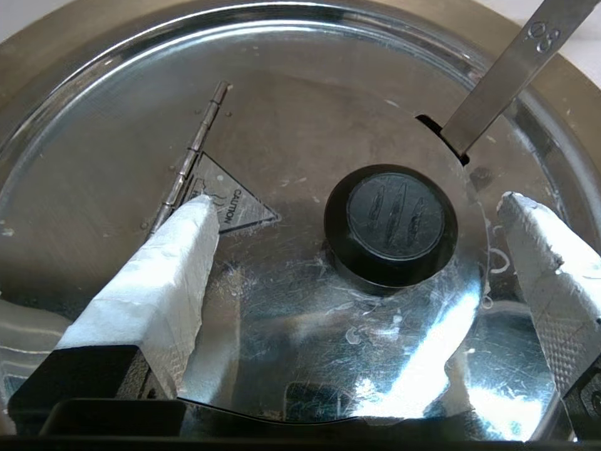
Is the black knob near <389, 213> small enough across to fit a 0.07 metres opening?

Yes

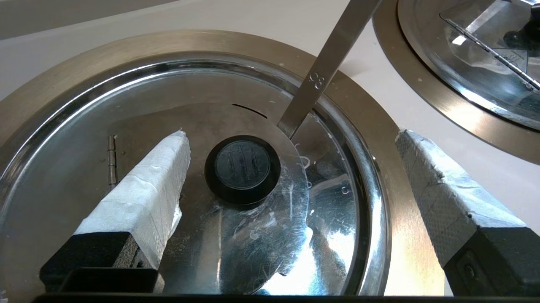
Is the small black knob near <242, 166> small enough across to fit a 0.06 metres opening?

Yes

